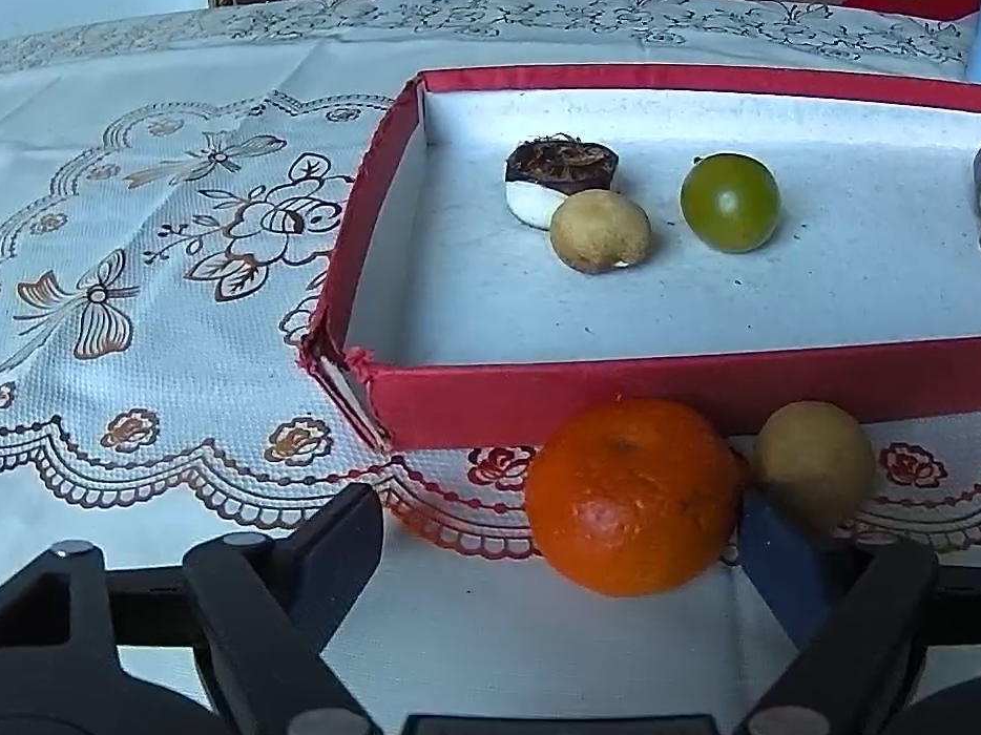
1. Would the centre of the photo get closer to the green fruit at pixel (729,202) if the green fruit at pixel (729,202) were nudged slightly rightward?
No
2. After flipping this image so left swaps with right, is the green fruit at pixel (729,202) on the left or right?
Left
